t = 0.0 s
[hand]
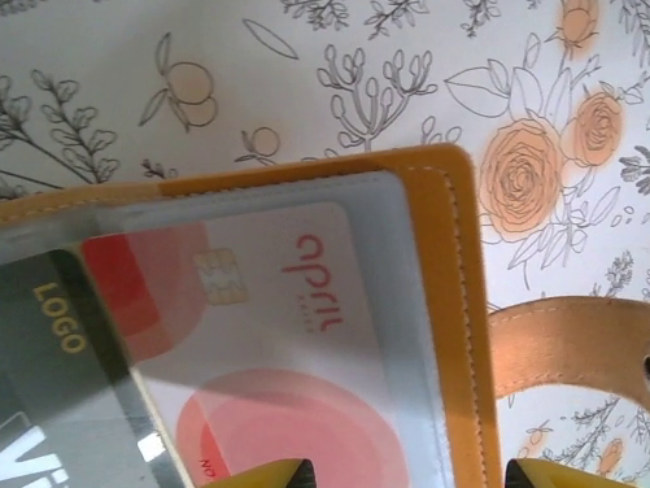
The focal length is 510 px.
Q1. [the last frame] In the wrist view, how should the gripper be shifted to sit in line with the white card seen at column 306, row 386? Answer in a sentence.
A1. The horizontal and vertical correction to target the white card seen at column 306, row 386 is 21mm to the left and 10mm up.

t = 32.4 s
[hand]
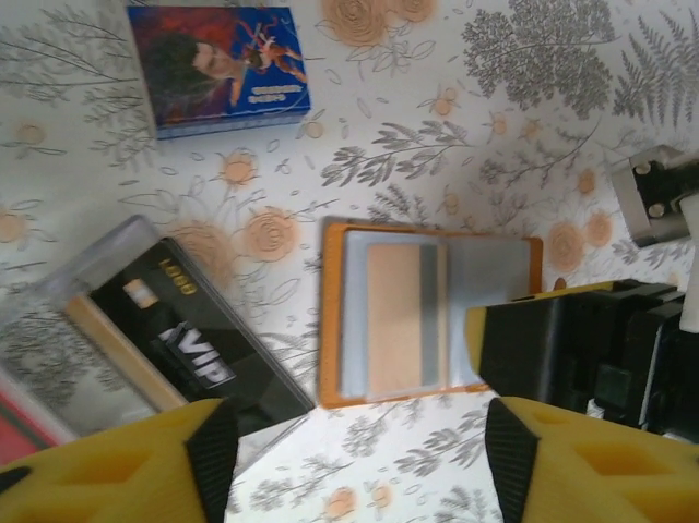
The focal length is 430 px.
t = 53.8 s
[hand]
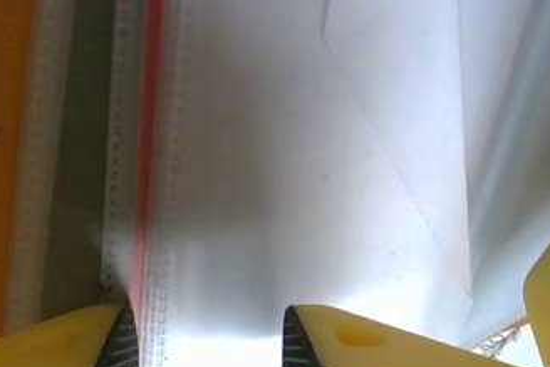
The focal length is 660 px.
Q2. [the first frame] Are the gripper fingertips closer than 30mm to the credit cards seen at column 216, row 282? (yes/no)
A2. no

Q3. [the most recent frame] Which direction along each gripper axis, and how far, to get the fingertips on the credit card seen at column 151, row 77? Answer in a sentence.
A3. Seen from the gripper's frame, the fingertips reach the credit card seen at column 151, row 77 by moving 7mm to the left, 39mm up and 3mm forward.

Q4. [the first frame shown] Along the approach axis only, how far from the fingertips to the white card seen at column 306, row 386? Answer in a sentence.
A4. The axial distance from the jaws to the white card seen at column 306, row 386 is 16mm.

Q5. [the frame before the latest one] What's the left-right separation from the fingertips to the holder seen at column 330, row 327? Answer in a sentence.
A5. The side offset from the fingertips to the holder seen at column 330, row 327 works out to 15mm to the left.

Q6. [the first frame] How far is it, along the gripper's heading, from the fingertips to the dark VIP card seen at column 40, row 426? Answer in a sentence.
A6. Moving straight along its axis, the tool tip reaches the level of the dark VIP card seen at column 40, row 426 after 9mm.

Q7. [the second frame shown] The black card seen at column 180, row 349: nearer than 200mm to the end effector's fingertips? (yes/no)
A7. yes

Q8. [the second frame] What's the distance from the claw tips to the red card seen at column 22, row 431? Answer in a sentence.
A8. The distance from the fingertips to the red card seen at column 22, row 431 is 137mm.

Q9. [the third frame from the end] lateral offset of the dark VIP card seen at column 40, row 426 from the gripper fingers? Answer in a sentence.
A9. The horizontal offset in the image from the tool tip to the dark VIP card seen at column 40, row 426 is 74mm to the left.

